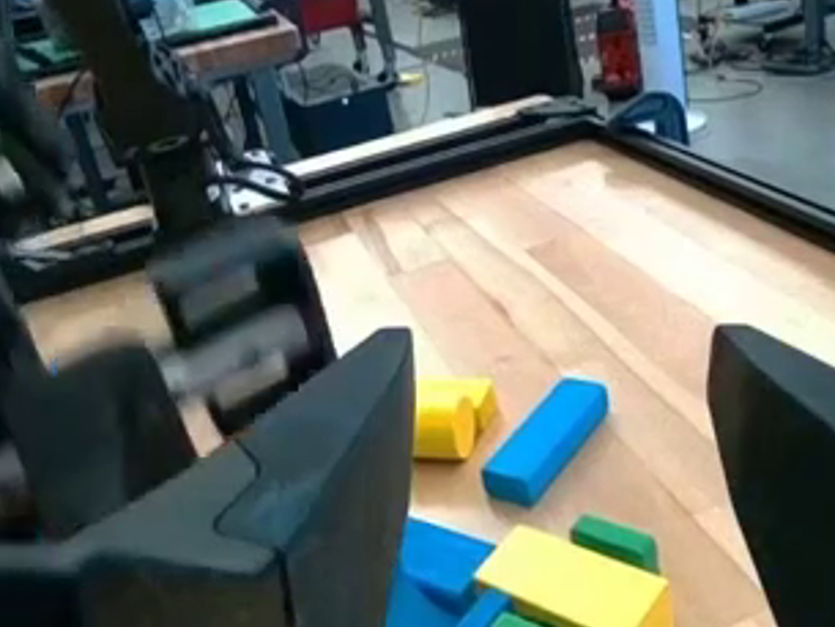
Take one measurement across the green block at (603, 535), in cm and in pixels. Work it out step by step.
Real span ≈ 3.1 cm
Opposite edges: (574, 525), (658, 556)
Apparent span = √((658 - 574)² + (556 - 525)²) = 90 px
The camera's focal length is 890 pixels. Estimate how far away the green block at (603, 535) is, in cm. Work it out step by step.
Distance from the camera = focal length · real span / apparent span = 890 · 3.1 / 90 = 30.7 cm
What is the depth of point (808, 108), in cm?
367.8
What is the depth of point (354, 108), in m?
2.68
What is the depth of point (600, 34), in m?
3.81
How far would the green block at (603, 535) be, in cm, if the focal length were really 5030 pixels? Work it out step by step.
Distance from the camera = focal length · real span / apparent span = 5030 · 3.1 / 90 = 173.3 cm
